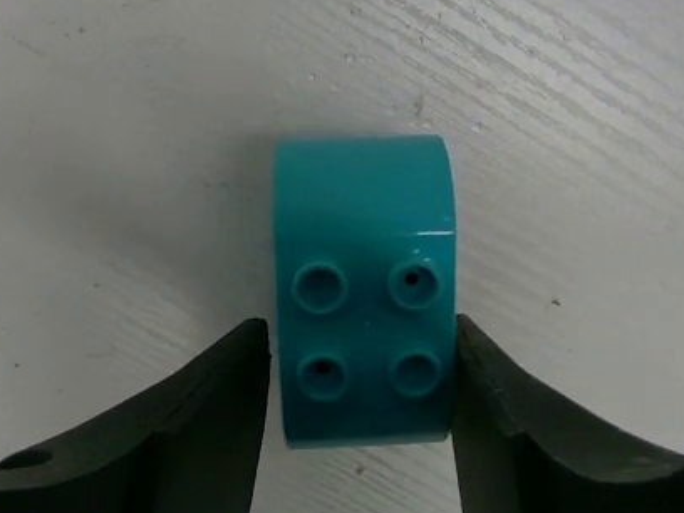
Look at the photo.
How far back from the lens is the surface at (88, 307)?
About 0.15 metres.
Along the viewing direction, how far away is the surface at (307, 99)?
About 0.14 metres.
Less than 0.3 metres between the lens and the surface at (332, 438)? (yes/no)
Yes.
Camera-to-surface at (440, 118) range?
About 0.15 metres.
